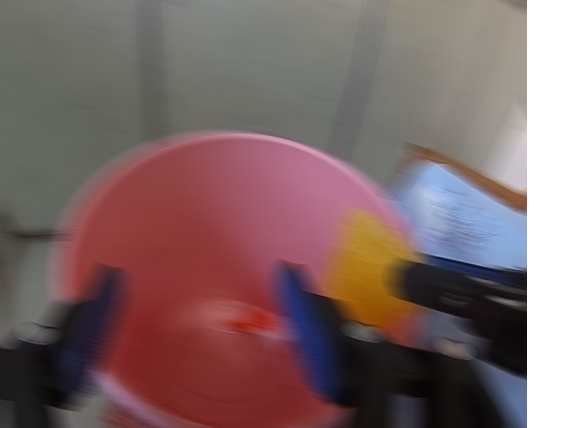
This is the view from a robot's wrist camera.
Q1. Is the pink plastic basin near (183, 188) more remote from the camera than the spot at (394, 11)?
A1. No.

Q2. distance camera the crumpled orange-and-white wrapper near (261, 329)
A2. About 36.5 cm.

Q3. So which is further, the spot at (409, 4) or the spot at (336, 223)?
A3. The spot at (409, 4).

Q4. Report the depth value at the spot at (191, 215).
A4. About 29.1 cm.

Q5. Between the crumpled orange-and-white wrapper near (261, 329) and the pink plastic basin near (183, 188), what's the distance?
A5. About 19.5 cm.

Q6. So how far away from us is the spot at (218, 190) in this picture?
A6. About 28.5 cm.

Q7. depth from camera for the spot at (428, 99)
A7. About 68.7 cm.

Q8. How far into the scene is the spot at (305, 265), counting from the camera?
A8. About 31.1 cm.

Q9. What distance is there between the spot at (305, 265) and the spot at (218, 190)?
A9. About 11.0 cm.

